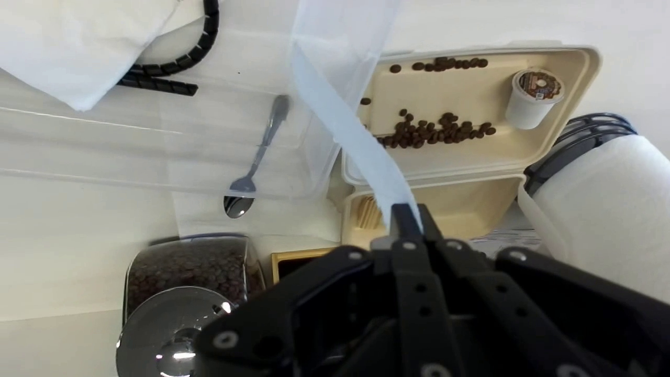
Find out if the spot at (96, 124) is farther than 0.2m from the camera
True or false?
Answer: true
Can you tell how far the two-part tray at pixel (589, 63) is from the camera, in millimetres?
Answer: about 356mm
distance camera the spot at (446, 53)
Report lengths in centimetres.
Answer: about 36.0cm
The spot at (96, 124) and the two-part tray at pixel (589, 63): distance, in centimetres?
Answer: about 46.2cm
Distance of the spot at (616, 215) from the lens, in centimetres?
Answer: about 40.4cm
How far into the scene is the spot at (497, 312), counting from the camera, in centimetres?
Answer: about 8.9cm
